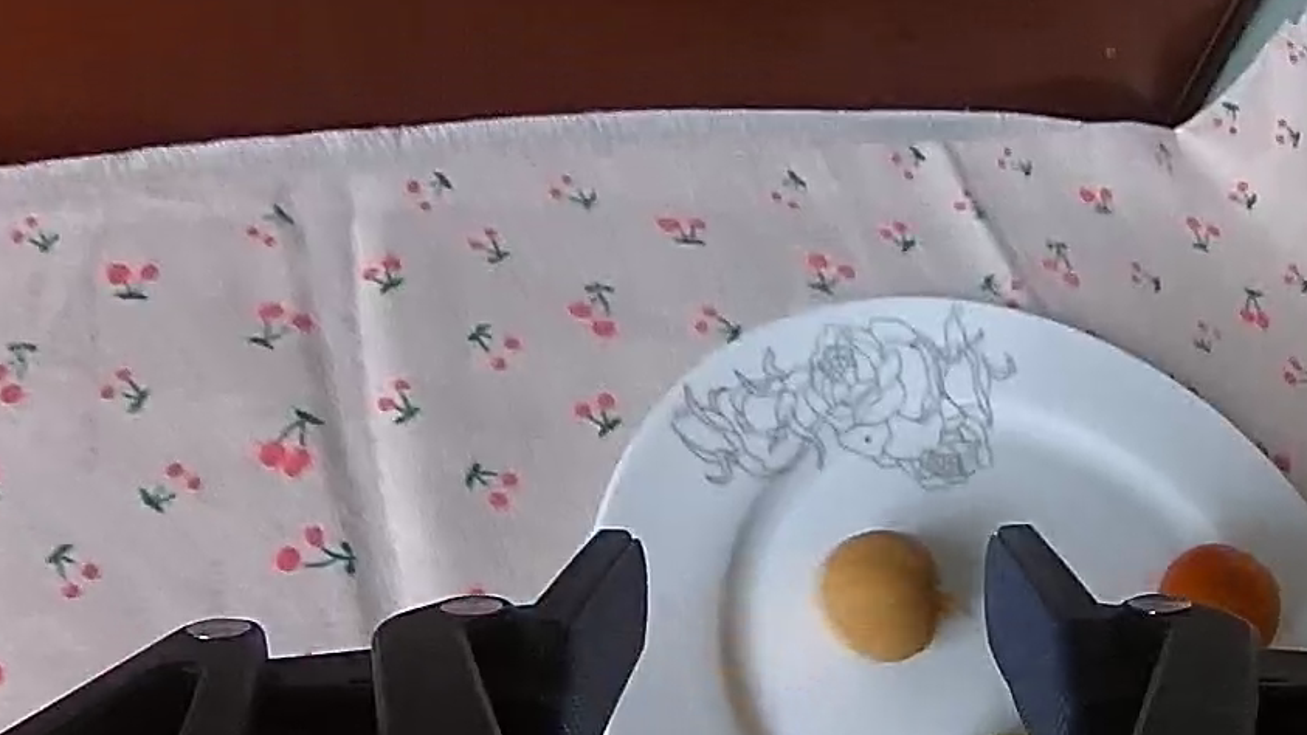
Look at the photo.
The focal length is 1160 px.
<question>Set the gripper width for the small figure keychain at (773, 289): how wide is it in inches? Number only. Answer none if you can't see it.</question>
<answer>none</answer>
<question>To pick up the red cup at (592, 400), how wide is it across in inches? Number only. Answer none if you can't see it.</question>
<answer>none</answer>
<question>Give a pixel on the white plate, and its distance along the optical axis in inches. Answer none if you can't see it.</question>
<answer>(1067, 445), 12.0 inches</answer>
